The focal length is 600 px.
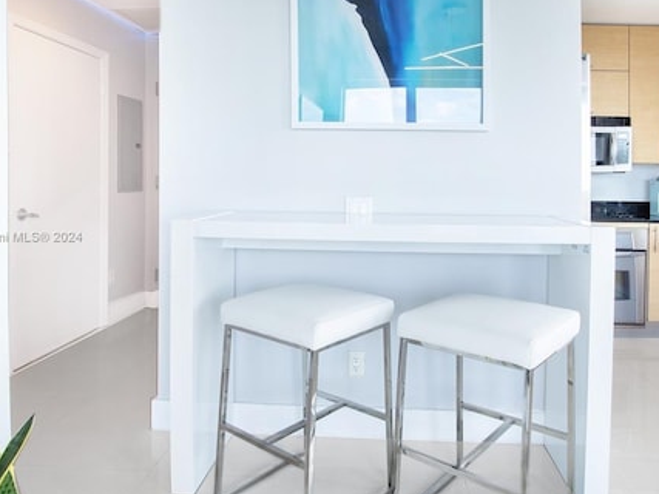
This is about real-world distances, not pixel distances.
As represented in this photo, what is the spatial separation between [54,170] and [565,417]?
339cm

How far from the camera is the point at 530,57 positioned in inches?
94.5

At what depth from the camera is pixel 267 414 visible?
261 centimetres

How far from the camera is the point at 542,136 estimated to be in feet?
7.93

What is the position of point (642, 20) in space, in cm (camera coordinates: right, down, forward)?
(224, -162, 411)

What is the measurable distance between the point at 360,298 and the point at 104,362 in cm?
234

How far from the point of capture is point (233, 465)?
2342 millimetres

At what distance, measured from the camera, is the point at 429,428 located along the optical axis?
252 centimetres

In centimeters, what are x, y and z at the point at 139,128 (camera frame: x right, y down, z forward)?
(-156, -98, 509)

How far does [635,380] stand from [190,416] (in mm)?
2460

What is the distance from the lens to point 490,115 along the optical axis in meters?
2.42

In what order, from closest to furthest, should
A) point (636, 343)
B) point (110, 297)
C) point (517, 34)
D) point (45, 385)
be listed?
point (517, 34), point (45, 385), point (636, 343), point (110, 297)

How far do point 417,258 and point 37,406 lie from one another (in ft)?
6.48

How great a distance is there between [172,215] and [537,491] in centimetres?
181

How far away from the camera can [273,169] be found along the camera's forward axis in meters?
2.57

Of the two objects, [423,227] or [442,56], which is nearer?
[423,227]

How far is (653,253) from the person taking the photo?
161 inches

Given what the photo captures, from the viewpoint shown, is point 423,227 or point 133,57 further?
point 133,57

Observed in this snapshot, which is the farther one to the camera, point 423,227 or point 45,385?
point 45,385

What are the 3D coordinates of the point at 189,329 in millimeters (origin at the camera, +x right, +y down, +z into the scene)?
(-478, 283, 2117)

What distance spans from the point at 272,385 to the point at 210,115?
1.18 meters

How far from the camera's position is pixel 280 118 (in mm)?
2550

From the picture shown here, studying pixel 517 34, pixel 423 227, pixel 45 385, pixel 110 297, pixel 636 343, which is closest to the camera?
pixel 423 227
